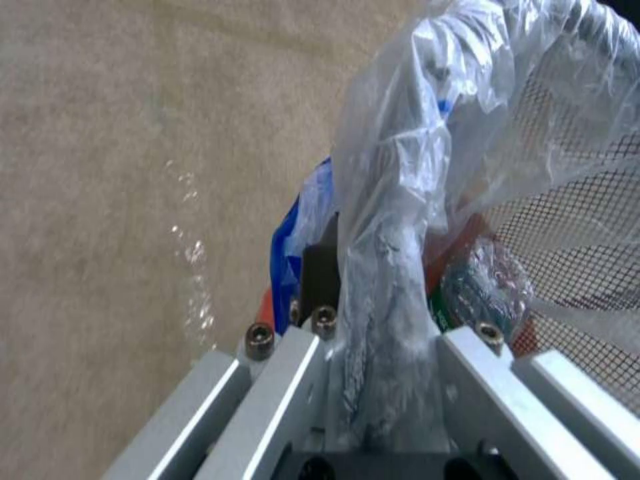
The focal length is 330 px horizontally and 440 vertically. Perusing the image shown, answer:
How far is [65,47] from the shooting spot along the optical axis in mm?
515

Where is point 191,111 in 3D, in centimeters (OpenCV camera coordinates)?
(-22.3, -16.7, 56.5)

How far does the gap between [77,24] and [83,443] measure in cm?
49.7

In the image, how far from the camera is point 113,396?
0.372m

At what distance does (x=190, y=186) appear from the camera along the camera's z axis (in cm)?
50.9

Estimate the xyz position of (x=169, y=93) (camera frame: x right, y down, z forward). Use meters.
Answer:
(-0.260, -0.190, 0.562)

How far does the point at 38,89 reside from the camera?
1.545ft

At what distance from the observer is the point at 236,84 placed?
2.082 ft

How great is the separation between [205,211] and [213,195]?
1.00 inches

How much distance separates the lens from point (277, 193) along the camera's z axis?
22.59 inches

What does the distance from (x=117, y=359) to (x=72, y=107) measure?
0.987 feet

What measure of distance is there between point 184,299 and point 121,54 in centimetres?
35.4

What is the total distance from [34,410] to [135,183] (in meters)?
0.240

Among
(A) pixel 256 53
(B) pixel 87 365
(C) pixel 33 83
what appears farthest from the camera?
(A) pixel 256 53

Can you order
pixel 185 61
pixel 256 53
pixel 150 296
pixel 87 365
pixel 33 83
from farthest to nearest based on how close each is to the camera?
pixel 256 53 → pixel 185 61 → pixel 33 83 → pixel 150 296 → pixel 87 365

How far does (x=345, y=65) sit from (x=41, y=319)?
0.719 m

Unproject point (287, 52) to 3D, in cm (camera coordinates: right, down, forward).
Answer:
(-7.4, -32.2, 74.6)

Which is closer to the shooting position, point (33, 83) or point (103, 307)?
point (103, 307)

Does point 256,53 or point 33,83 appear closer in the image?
point 33,83

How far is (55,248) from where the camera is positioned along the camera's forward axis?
40.3cm

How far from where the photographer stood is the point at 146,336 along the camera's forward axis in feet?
1.336

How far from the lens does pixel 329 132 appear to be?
2.289 ft

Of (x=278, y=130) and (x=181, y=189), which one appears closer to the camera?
(x=181, y=189)
